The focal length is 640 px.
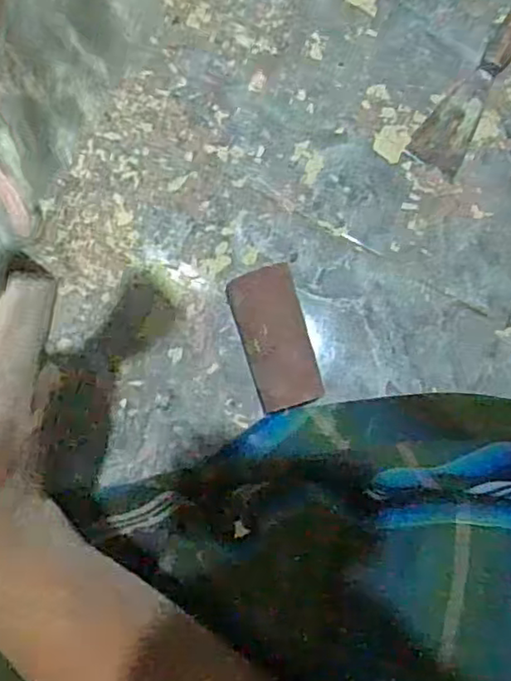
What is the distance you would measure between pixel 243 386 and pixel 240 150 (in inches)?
7.25

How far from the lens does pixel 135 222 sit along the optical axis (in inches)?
19.60

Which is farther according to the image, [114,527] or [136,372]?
[136,372]

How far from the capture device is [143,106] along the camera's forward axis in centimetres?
50.5

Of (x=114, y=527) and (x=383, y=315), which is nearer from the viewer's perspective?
(x=114, y=527)

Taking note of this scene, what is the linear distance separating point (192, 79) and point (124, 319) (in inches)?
7.78

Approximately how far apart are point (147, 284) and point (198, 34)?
8.04 inches

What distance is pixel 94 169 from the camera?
50.1 centimetres

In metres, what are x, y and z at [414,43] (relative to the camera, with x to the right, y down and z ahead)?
(0.128, -0.240, 0.511)

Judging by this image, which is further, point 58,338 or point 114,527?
point 58,338

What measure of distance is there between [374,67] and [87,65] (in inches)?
15.80

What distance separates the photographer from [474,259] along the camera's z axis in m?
0.493

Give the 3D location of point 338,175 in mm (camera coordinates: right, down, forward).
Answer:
(65, -130, 501)

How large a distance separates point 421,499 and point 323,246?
0.725ft

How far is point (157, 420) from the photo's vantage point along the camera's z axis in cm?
48.4

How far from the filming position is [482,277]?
0.492 m

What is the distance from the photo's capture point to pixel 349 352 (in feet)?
1.590

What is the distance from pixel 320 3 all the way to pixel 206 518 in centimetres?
40.8

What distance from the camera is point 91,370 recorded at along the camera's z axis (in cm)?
49.0

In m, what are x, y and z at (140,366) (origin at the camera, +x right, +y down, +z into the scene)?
(-0.087, 0.020, 0.489)

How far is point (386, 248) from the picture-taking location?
1.627ft
